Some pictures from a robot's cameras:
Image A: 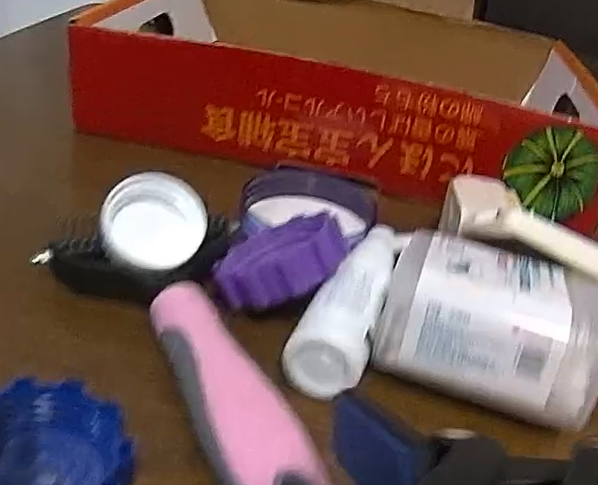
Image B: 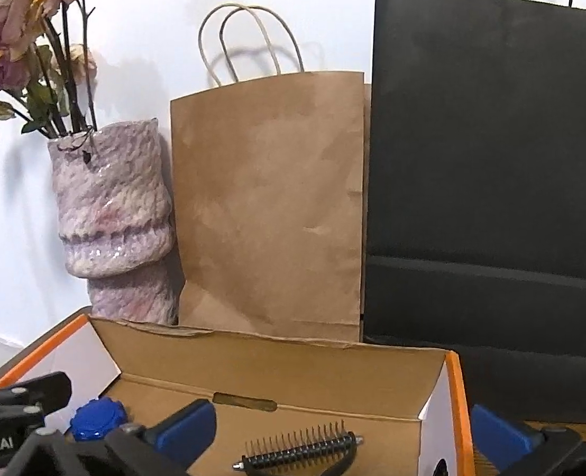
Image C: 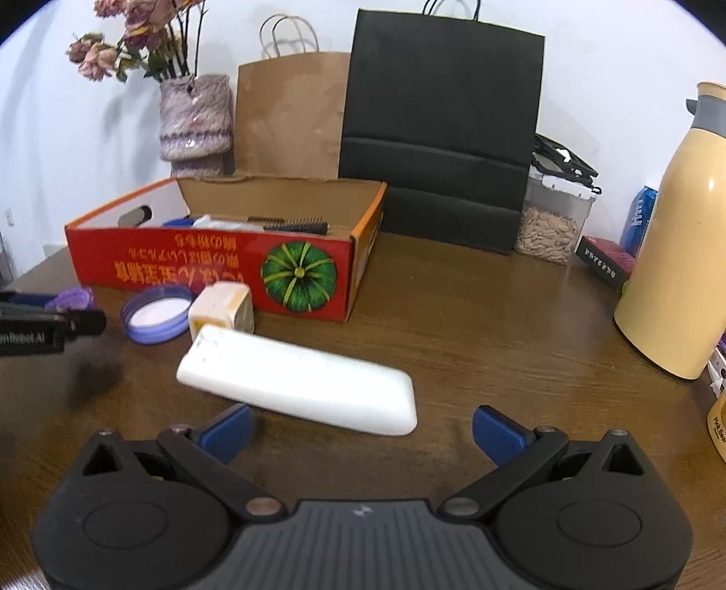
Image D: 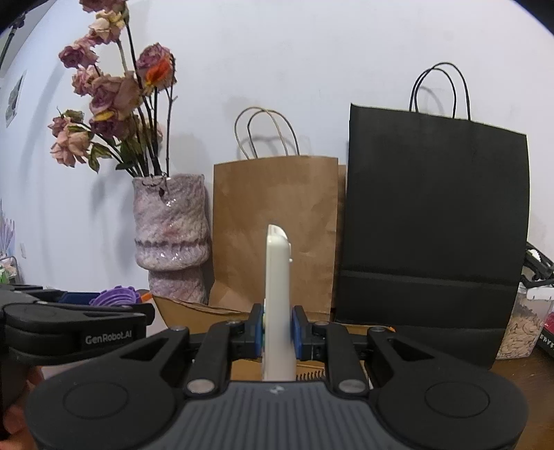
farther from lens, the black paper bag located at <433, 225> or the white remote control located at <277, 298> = the black paper bag
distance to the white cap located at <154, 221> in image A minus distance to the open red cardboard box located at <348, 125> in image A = -0.102m
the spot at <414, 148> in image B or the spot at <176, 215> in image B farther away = the spot at <176, 215> in image B
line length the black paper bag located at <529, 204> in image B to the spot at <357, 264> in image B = 0.147m
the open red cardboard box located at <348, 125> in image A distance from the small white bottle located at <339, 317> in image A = 0.154m
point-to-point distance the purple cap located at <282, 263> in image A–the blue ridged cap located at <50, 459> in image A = 0.110m
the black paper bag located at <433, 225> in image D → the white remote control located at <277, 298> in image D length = 0.229m
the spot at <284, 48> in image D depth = 0.348m
